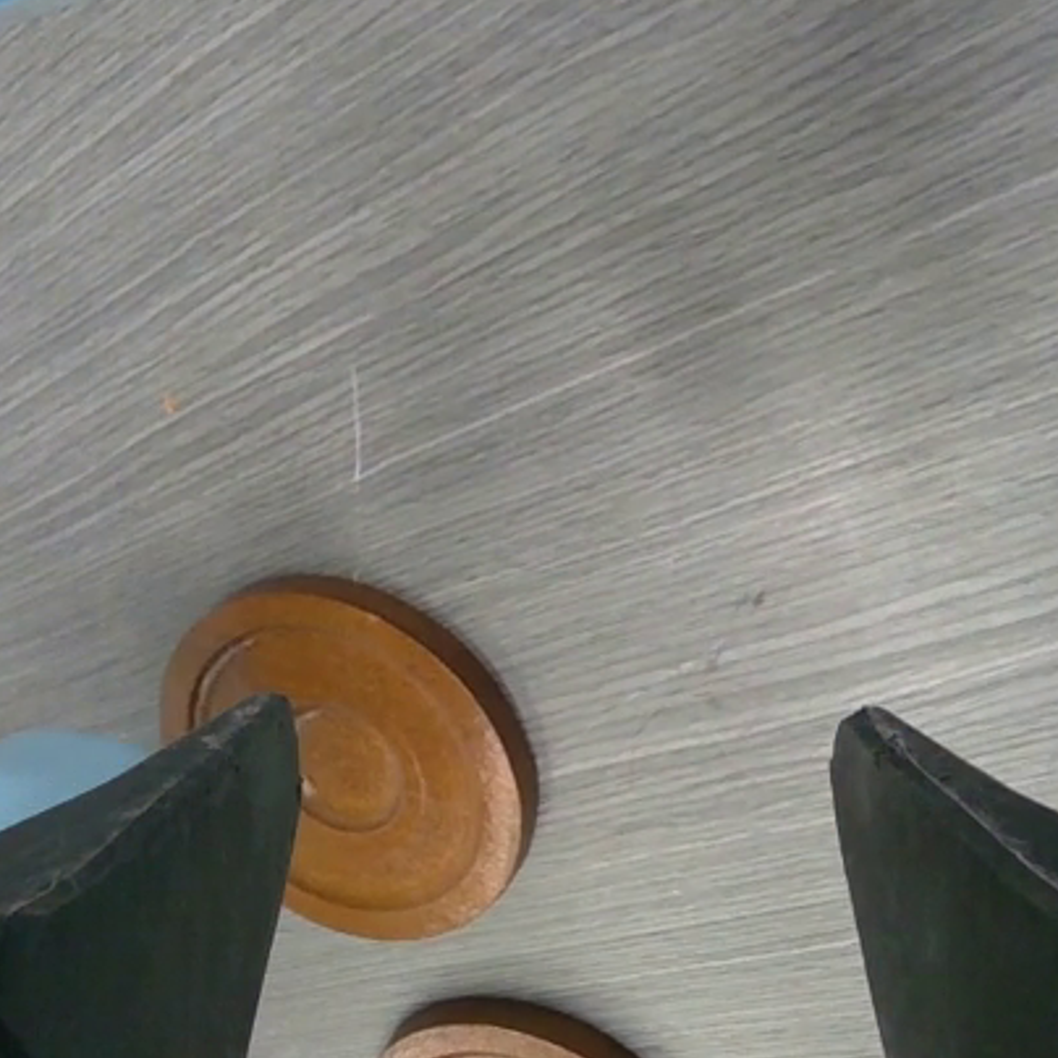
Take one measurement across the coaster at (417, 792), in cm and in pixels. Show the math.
Actual size ≈ 10.6 cm
Edge pixels: (243, 592), (478, 913)
Apparent size = √((478 - 243)² + (913 - 592)²) = 398 px
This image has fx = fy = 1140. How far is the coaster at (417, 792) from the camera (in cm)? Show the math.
Depth = focal length × actual size / apparent size = 1140 × 10.6 / 398 = 30.4 cm
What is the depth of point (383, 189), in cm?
24.5
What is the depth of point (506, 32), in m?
0.223
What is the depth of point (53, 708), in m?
0.349
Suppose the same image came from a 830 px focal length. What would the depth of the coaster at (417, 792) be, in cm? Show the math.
Depth = focal length × actual size / apparent size = 830 × 10.6 / 398 = 22.1 cm
